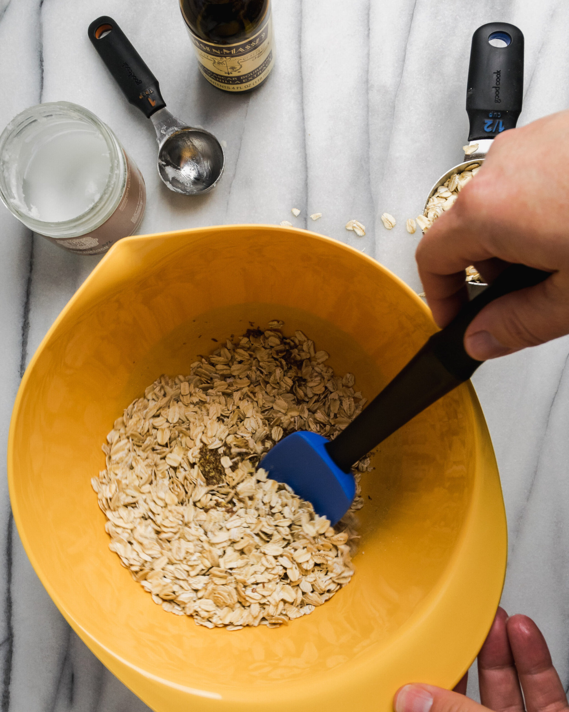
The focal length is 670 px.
Looking through the camera, the bottle label located at (237, 60) is about 43 cm away.
Along the camera's viewing axis, the stainless steel measuring cup located at (491, 97) is 44 cm out.
Lengthwise, the measuring tablespoon located at (173, 135) comes in at around 14 cm.
In this image, the depth of the measuring tablespoon located at (173, 135) is roughly 46 cm.
